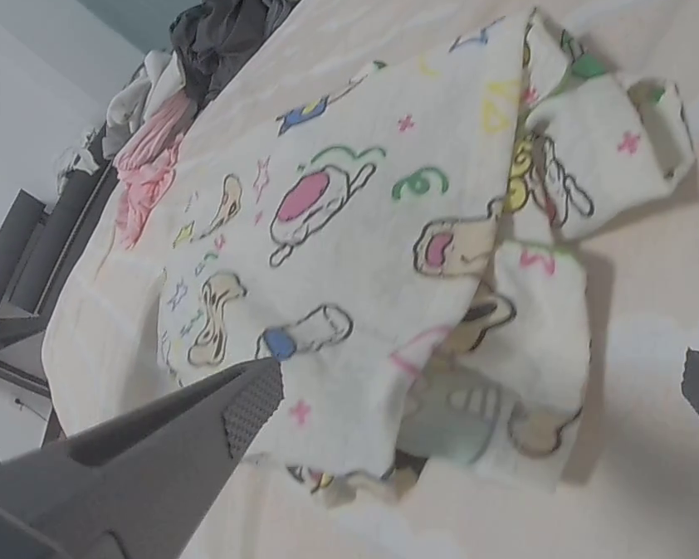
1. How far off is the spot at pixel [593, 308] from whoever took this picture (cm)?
12.0 cm from the camera.
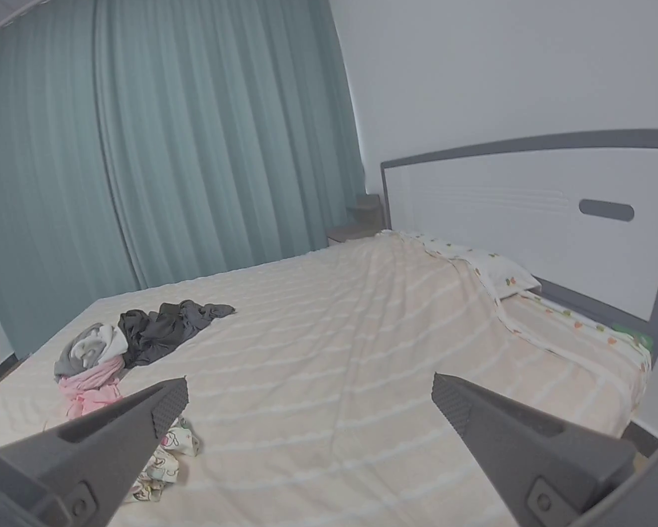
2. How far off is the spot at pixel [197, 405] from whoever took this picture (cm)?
48.2 cm from the camera.
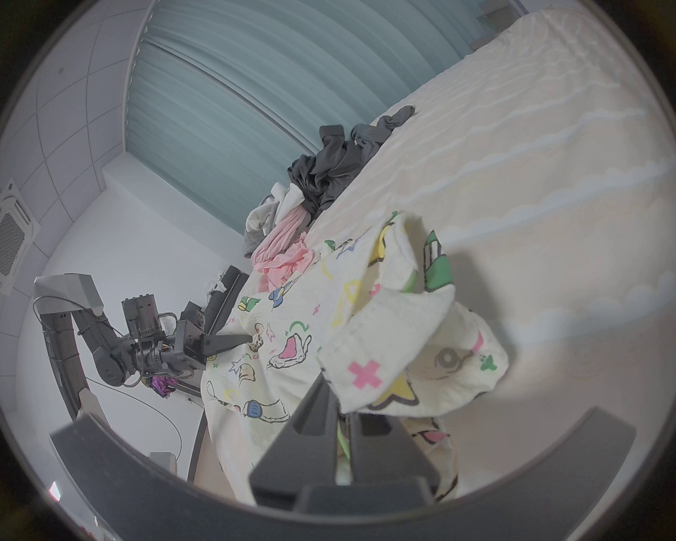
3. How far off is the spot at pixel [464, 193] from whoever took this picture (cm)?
13.4 cm from the camera.
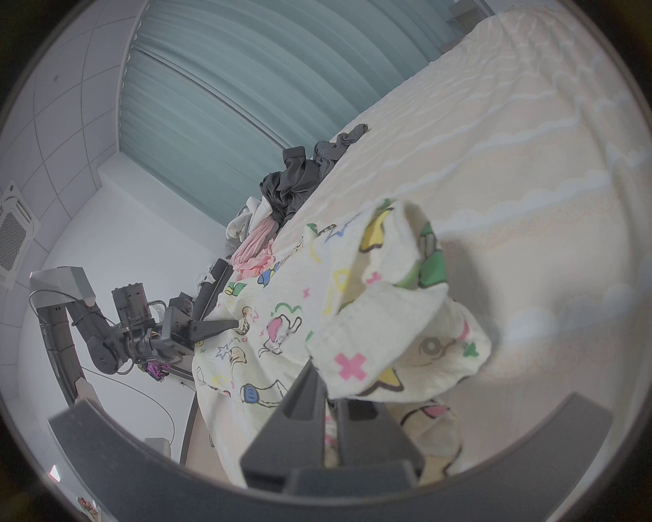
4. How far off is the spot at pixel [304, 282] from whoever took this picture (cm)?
10.5 cm from the camera.
